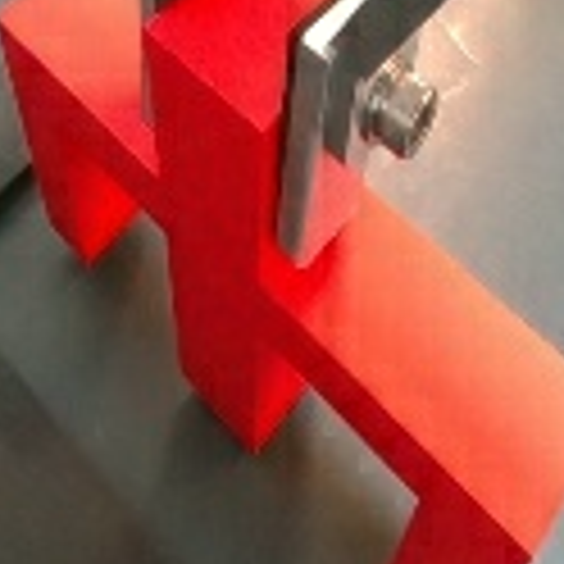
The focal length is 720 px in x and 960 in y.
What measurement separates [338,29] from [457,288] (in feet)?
0.198

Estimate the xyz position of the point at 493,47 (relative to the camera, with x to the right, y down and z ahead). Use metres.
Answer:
(0.082, -0.068, 0.289)

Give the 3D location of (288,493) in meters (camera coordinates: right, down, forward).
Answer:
(0.002, 0.045, 0.202)

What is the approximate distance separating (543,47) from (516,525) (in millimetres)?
191

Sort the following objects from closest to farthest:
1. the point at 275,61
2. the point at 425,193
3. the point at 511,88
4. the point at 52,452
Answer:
1. the point at 275,61
2. the point at 52,452
3. the point at 425,193
4. the point at 511,88

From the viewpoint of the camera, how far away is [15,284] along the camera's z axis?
0.232 meters

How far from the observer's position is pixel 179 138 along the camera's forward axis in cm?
15.2

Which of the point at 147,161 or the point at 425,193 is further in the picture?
the point at 425,193

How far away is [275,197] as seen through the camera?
14.8 cm

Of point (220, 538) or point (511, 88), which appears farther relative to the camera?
point (511, 88)

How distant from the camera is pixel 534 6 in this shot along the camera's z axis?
0.301m

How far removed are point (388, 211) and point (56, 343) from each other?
0.114 metres

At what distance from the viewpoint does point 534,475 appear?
0.143m

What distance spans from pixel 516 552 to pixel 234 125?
3.20 inches

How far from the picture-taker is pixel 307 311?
6.12 inches

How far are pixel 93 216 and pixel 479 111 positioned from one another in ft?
0.472

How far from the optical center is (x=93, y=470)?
0.199 meters

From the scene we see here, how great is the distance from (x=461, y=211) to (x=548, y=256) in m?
0.029

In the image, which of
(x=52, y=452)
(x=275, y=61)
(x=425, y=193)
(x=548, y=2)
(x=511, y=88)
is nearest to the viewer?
(x=275, y=61)

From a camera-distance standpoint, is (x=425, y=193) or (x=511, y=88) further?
(x=511, y=88)

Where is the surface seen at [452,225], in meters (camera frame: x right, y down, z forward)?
(0.057, -0.014, 0.247)

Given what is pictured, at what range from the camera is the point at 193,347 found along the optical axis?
0.671 ft

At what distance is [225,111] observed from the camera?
135mm
